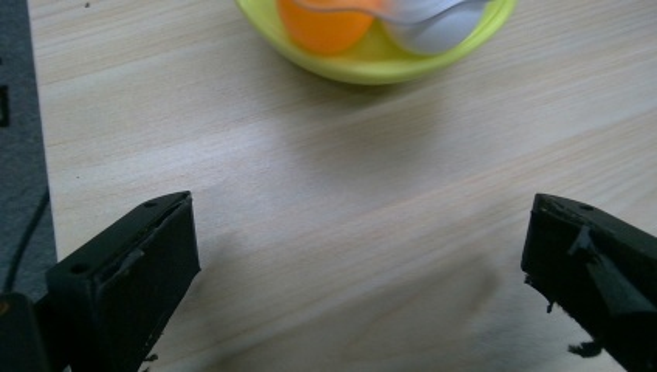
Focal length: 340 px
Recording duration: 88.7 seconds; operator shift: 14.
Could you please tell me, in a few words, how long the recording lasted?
88.7 seconds
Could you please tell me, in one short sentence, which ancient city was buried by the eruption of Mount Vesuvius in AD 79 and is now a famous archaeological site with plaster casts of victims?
The city was Pompeii.
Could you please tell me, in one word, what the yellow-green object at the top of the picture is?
Bowl
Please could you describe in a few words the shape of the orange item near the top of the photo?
Rounded, like a ball
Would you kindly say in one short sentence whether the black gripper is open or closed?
The gripper is open, with its two fingers apart.
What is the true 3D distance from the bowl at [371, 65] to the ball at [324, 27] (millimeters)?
Roughly 17 millimetres in a straight line.
